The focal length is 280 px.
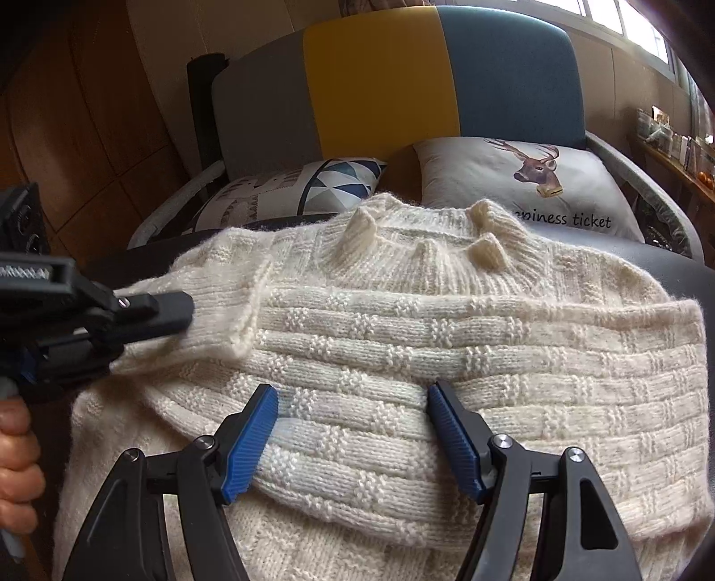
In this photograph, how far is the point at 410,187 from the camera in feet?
1.991

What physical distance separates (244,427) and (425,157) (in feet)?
2.028

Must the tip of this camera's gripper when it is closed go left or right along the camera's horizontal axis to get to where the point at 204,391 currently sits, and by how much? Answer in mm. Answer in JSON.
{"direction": "left", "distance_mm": 79}

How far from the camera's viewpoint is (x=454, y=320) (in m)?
0.127

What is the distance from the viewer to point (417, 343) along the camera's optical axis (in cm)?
12.6

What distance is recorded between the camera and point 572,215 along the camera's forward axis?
36.1 cm

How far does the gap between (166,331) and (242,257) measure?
0.119 meters

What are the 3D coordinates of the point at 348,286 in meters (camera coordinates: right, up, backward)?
(-0.002, 0.015, -0.167)

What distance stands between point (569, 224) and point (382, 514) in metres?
0.538

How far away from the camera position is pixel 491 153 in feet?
1.409

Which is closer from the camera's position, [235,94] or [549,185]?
[549,185]

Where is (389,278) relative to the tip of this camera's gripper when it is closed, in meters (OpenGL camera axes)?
(0.021, 0.057, -0.034)

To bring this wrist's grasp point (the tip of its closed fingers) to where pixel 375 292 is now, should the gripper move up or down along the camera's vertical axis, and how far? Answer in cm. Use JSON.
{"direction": "up", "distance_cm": 4.7}

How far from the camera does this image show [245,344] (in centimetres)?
13.6

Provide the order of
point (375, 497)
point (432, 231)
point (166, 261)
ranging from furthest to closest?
1. point (166, 261)
2. point (432, 231)
3. point (375, 497)

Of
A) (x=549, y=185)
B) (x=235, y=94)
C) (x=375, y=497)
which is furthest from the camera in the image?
(x=235, y=94)

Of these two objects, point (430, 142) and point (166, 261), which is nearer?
point (166, 261)

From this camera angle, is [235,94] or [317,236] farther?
[235,94]

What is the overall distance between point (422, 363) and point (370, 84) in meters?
0.710

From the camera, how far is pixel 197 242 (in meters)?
0.313

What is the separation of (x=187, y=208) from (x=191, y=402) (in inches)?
30.05

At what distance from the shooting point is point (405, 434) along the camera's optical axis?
100 mm

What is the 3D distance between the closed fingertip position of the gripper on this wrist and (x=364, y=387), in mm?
13

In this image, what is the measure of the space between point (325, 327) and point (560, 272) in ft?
0.492

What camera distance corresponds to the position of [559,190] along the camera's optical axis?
36.5 centimetres

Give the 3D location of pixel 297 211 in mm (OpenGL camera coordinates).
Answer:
(-106, 198, -509)

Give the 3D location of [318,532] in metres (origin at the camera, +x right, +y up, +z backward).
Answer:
(-0.013, -0.086, -0.081)
